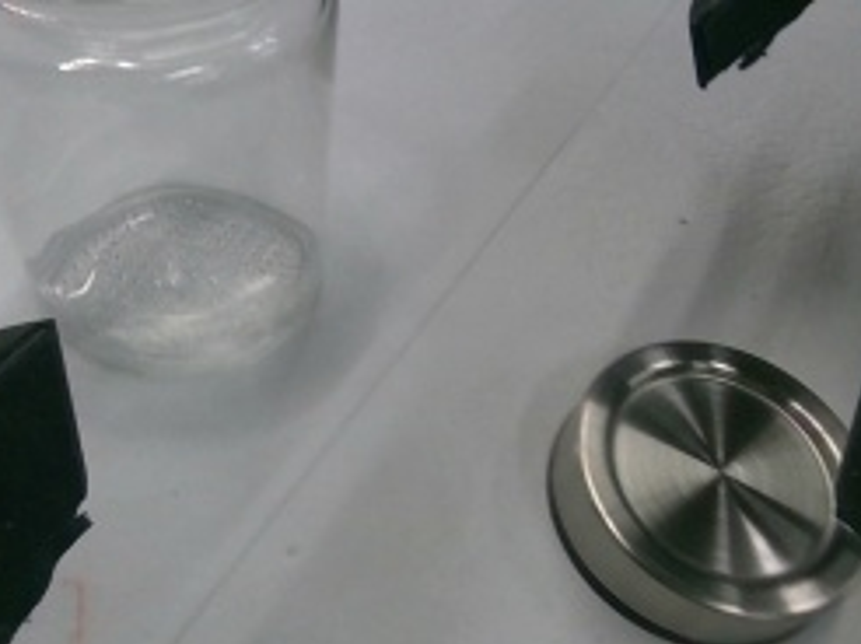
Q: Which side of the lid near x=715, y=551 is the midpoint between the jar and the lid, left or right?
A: left
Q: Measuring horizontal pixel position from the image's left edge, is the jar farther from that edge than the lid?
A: no
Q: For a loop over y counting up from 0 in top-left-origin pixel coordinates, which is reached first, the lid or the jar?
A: the jar
